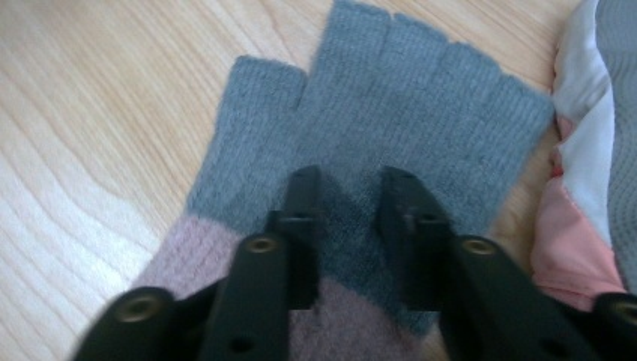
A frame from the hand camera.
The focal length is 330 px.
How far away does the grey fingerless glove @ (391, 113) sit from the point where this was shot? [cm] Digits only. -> 10
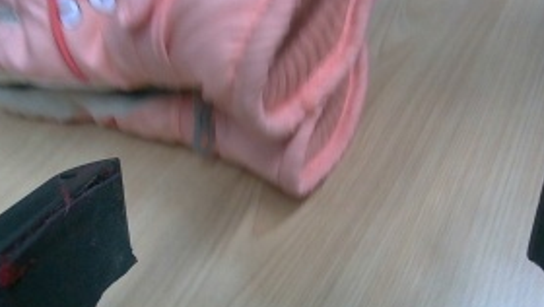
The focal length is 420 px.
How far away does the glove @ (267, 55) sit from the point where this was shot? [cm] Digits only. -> 14
